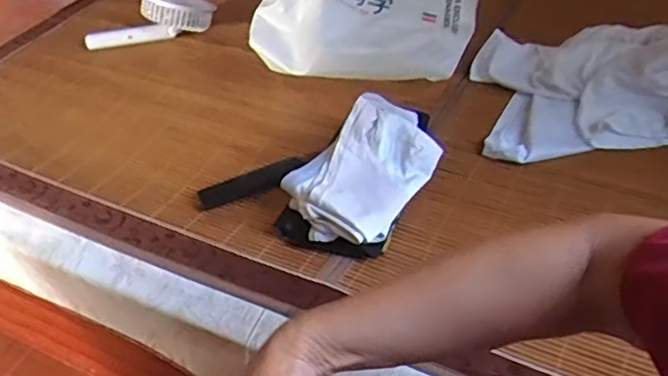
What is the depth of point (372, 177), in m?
0.780
